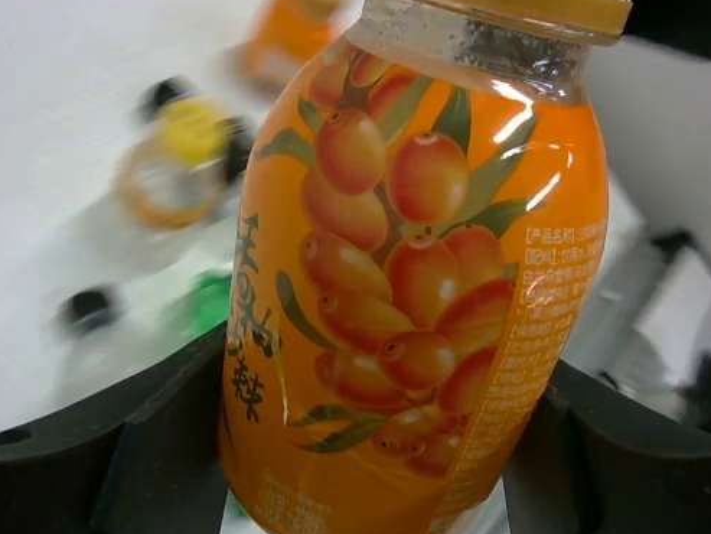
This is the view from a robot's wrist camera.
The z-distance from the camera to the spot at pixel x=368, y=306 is 79 mm.
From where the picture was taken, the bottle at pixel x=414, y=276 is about 76 mm away.
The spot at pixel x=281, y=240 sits 84 mm from the camera.
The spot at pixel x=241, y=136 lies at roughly 402 mm from the camera.
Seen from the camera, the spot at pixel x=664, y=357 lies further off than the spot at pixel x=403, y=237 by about 564 mm.
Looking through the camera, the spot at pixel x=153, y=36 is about 457 mm away.
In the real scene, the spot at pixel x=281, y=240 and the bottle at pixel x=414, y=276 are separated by 21 mm, point to point.
